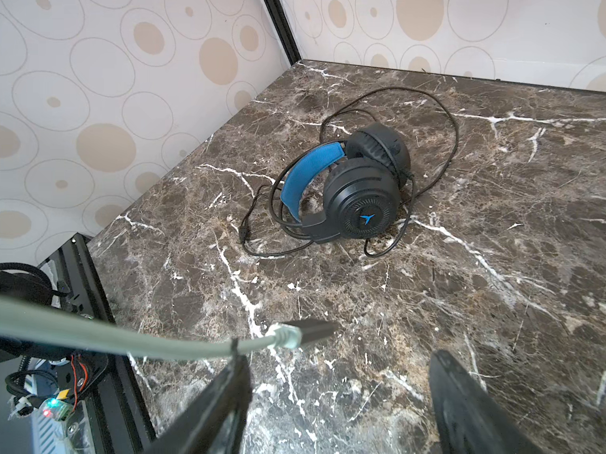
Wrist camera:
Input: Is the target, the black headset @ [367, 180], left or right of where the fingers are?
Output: I'm going with right.
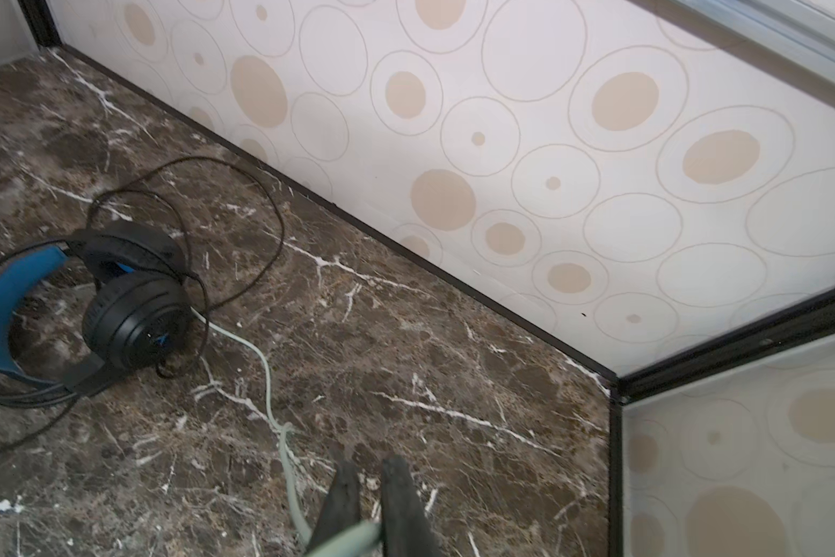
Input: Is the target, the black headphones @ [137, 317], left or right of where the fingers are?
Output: I'm going with left.
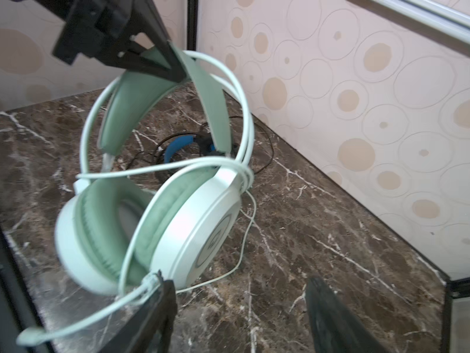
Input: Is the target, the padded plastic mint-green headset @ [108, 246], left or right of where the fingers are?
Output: I'm going with left.
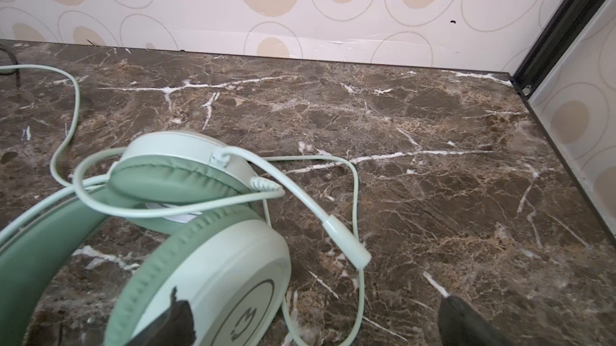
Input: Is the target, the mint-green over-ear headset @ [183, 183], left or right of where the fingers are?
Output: I'm going with left.
